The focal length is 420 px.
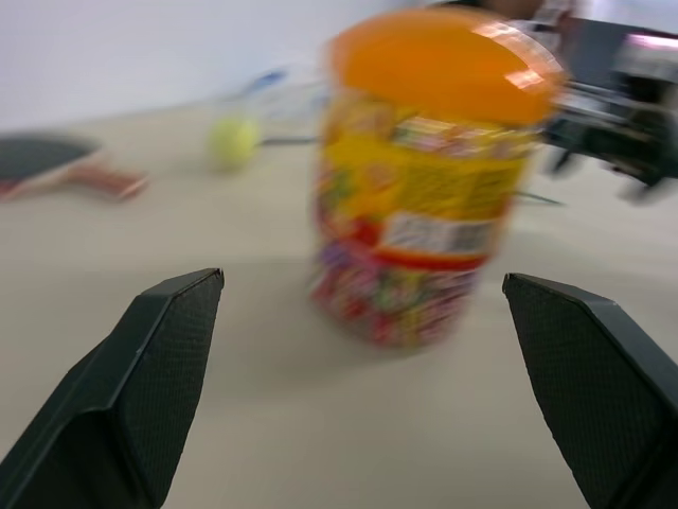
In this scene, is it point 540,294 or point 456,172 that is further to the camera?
point 456,172

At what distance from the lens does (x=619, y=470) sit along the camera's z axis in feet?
0.209

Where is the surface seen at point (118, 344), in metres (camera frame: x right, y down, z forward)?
(-0.034, 0.014, 0.065)

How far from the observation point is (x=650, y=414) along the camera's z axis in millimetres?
59

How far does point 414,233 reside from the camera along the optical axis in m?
0.227

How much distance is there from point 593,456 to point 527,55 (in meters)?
0.188

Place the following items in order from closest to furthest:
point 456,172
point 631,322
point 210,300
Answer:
point 631,322, point 210,300, point 456,172

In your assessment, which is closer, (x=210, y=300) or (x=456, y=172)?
(x=210, y=300)

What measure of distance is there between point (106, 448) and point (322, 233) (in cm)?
21.8

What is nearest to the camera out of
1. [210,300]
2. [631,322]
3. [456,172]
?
[631,322]

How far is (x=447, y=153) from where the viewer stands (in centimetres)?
20.2

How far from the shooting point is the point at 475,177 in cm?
20.6

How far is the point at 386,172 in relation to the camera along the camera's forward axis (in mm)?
217

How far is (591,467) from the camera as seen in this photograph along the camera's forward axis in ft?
0.229

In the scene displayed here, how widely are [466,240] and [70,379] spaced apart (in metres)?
0.200

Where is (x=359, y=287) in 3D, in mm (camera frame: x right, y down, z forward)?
(13, 20, 263)

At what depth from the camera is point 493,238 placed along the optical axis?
23.9 centimetres

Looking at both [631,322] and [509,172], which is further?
[509,172]

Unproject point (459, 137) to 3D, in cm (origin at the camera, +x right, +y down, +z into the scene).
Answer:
(5.7, -5.6, 19.7)

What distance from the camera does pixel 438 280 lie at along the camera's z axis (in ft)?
0.797

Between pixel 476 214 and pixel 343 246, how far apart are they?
8.0 cm

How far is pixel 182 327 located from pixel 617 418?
2.95 inches
